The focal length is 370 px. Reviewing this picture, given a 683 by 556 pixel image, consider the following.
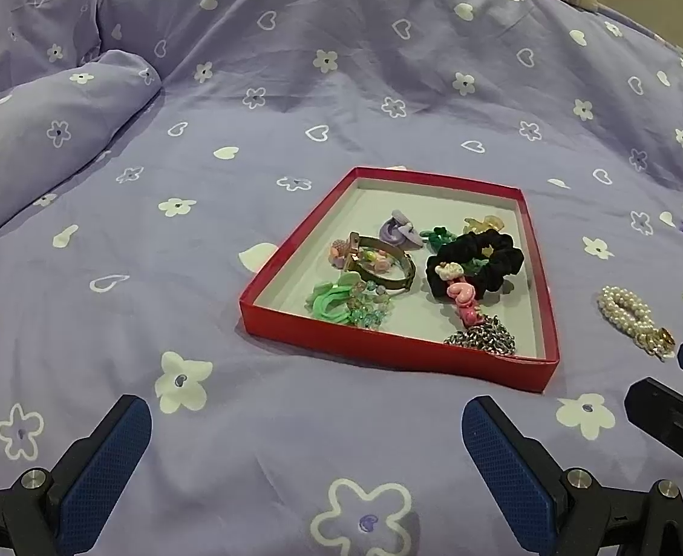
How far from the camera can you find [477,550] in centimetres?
12.0

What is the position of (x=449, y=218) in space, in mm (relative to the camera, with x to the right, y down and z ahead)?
(121, -67, 405)

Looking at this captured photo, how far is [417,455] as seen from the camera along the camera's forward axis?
0.521 feet

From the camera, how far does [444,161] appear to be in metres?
0.51

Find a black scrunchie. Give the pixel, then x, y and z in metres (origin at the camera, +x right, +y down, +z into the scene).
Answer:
(495, 257), at (0.126, -0.018, 0.288)

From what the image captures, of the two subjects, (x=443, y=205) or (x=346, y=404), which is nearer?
(x=346, y=404)

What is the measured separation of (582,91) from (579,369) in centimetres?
59.9

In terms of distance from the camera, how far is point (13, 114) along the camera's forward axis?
0.35 meters

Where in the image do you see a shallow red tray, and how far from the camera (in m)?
[384, 346], 0.221 m

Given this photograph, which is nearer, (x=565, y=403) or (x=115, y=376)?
(x=565, y=403)

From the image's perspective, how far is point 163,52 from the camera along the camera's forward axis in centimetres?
60.1

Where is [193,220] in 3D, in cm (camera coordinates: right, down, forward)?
(-15.7, -6.2, 37.3)

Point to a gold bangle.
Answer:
(394,267)

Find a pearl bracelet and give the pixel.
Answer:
(626, 311)

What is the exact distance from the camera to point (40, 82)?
41.5 cm

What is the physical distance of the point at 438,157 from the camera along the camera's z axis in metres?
0.52

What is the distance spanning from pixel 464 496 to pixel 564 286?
0.24 metres

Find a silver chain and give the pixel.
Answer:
(484, 339)

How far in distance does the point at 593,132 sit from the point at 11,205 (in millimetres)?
959

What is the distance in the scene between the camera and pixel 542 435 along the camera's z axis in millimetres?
165

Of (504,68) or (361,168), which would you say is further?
(504,68)

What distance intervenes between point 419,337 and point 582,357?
12.7cm

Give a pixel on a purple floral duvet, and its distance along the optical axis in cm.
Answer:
(262, 45), 56.4 cm
